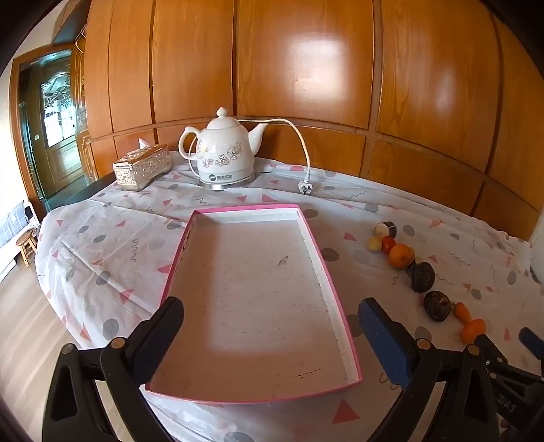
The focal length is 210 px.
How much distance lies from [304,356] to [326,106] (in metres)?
0.524

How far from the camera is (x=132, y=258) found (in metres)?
0.291

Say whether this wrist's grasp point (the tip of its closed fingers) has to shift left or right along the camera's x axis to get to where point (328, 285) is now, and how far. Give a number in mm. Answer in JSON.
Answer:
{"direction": "right", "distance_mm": 66}

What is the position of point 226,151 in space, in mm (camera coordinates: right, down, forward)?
(-98, -192, 437)

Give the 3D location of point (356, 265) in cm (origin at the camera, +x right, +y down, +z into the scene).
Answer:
(12.9, 4.2, 29.0)

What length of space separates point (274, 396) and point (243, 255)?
19.7 centimetres

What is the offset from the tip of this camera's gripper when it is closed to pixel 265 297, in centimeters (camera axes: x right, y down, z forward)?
(-0.5, 3.7, 11.0)

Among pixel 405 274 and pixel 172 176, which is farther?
pixel 172 176

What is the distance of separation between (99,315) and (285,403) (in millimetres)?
256

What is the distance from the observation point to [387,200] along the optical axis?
44.8 cm

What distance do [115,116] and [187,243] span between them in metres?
0.940

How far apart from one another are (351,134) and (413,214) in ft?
0.815

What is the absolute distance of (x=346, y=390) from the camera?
0.491ft

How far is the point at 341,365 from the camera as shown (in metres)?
0.169

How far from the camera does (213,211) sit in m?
0.353

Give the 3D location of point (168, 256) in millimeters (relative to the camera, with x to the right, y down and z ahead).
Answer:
(-159, 30, 299)

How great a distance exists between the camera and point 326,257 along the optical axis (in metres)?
0.299

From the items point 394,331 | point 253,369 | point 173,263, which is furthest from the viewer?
point 173,263

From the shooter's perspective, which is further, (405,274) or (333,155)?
(333,155)

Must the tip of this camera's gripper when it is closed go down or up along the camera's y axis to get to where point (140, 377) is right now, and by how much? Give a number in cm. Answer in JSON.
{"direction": "down", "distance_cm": 2.0}

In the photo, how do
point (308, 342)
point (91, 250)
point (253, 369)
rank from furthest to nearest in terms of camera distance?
point (91, 250), point (308, 342), point (253, 369)

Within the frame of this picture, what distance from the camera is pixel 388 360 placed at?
0.066 m

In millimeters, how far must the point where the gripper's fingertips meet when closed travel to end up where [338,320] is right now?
107

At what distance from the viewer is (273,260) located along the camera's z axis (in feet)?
0.951

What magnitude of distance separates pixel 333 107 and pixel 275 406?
57.6 cm

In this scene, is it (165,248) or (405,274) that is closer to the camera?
(405,274)

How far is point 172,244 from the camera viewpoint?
322 millimetres
